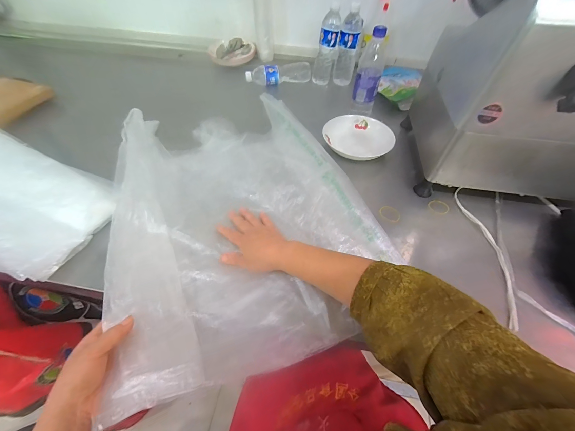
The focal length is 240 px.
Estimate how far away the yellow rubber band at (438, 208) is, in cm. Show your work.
Edges: (427, 204), (449, 209)
True size ~ 5.0 cm
Size in pixels = sqrt((449 - 427)**2 + (209 - 204)**2) = 23 px
Depth = focal length * true size / size in pixels = 240 * 5.0 / 23 = 52.2 cm
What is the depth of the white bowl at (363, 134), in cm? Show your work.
Edges: (322, 132), (395, 143)
True size ~ 20.2 cm
Size in pixels = sqrt((395 - 322)**2 + (143 - 132)**2) = 74 px
Depth = focal length * true size / size in pixels = 240 * 20.2 / 74 = 65.5 cm
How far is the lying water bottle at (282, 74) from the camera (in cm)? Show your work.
Edges: (245, 77), (311, 71)
True size ~ 22.9 cm
Size in pixels = sqrt((311 - 245)**2 + (77 - 71)**2) = 66 px
Depth = focal length * true size / size in pixels = 240 * 22.9 / 66 = 83.3 cm
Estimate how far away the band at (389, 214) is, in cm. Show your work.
Edges: (379, 209), (400, 218)
True size ~ 4.8 cm
Size in pixels = sqrt((400 - 379)**2 + (218 - 209)**2) = 23 px
Depth = focal length * true size / size in pixels = 240 * 4.8 / 23 = 50.1 cm
